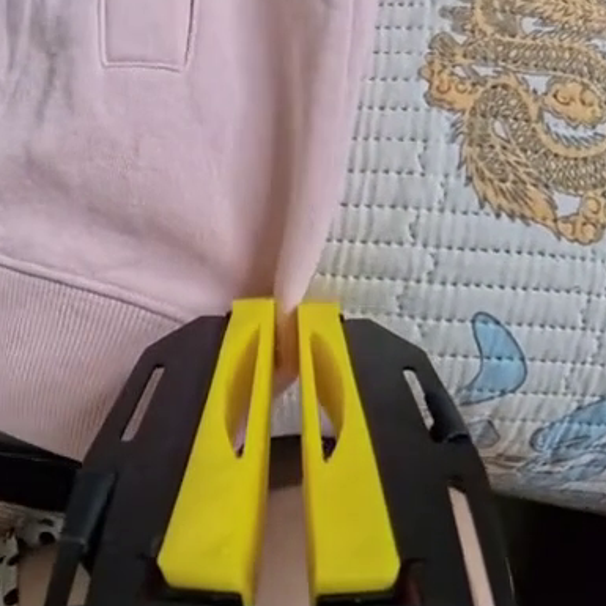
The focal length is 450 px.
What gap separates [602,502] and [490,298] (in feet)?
0.666

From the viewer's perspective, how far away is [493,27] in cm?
24.5

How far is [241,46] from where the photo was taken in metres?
0.247

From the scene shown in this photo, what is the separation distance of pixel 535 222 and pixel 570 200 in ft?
0.091

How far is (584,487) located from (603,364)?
0.104 m

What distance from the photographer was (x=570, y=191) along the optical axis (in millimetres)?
232

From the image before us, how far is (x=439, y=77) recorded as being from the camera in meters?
0.245

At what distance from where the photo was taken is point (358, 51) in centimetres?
24.1

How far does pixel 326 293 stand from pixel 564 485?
0.218m

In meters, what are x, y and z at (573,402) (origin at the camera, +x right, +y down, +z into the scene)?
(0.163, 0.057, 0.237)

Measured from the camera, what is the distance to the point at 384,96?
24.8cm

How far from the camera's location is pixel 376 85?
0.249 m

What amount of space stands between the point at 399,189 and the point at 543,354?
12.5 centimetres

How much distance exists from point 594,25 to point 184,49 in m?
0.272

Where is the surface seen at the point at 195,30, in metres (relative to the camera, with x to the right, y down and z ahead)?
(-0.064, -0.167, 0.242)

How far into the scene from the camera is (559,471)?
260mm

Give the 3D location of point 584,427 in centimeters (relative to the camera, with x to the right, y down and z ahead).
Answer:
(17.6, 7.5, 24.1)

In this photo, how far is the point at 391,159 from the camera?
0.244 meters
